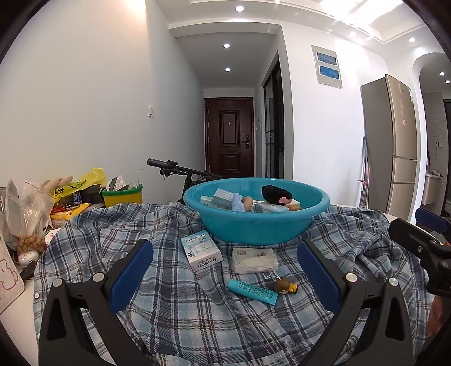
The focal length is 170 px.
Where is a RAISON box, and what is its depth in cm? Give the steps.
Pixel: (201, 250)
Endpoints: (186, 256), (215, 243)
Size in the image = sqrt((215 - 186)^2 + (256 - 243)^2) = 32 px
Real size ≈ 5.5 cm
Distance = focal length * real size / size in the image = 170 * 5.5 / 32 = 29.2 cm
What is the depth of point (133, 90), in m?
0.949
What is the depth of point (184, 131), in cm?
235.1
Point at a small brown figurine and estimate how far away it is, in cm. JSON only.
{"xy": [285, 285], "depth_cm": 20.4}
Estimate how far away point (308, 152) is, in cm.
153.9
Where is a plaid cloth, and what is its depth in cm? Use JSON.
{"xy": [180, 318], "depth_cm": 16.4}
